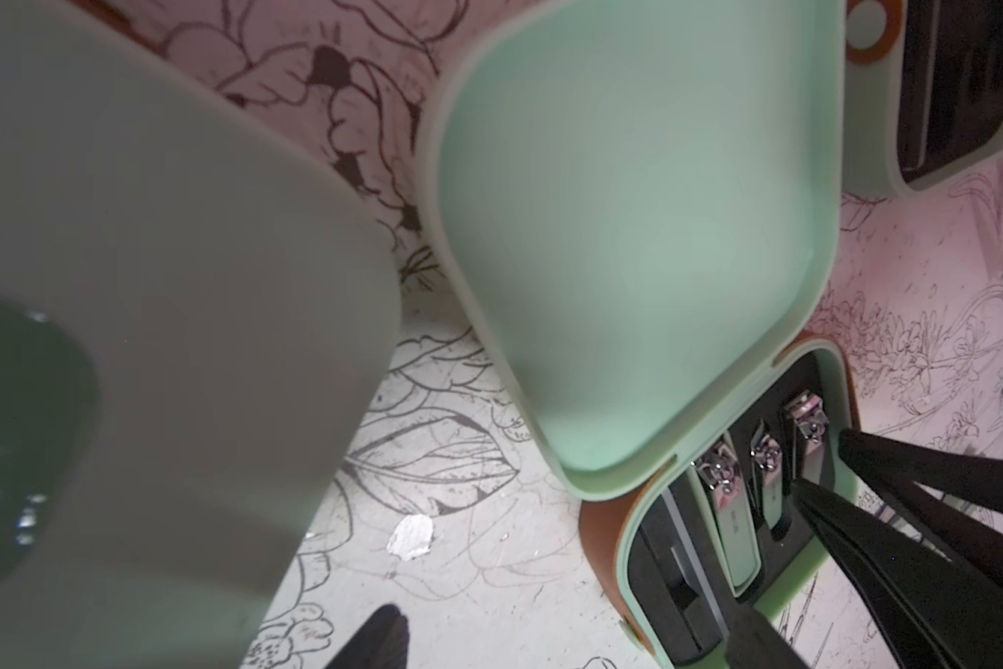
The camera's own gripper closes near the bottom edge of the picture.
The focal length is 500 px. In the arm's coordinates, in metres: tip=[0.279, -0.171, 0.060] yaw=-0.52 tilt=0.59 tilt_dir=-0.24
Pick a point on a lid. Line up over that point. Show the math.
Lid: pixel (628, 153)
Going straight down, the gripper lands at: (474, 505)
Offset right in the image ≈ 0.037 m
Offset up in the image ≈ 0.082 m
Image right, in the arm's axes = (cos(yaw), sin(yaw)) = (cos(-0.52), sin(-0.52)) = (0.868, -0.497)
Image up, in the arm's axes = (-sin(yaw), cos(yaw)) = (0.497, 0.868)
Move = offset right × image right + offset up × image up = 0.037 × (0.868, -0.497) + 0.082 × (0.497, 0.868) = (0.073, 0.053) m
New position = tip + move = (0.279, -0.171) + (0.073, 0.053) = (0.352, -0.118) m
Length of the move = √(0.073² + 0.053²) = 0.090 m
Already lined up (within 0.02 m)? 0.090 ≥ 0.02, so no
